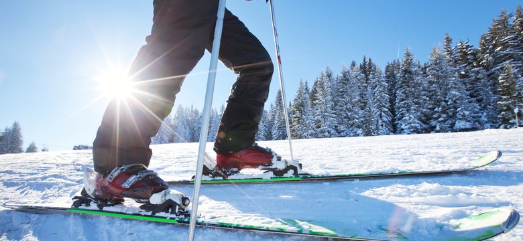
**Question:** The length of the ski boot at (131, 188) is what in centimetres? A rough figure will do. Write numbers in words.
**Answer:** Thirty centimetres.

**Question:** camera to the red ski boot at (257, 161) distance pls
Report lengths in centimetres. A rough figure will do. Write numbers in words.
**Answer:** One hundred twenty-five centimetres.

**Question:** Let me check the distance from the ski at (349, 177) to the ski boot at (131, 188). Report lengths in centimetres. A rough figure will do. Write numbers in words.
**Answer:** Seventy-four centimetres.

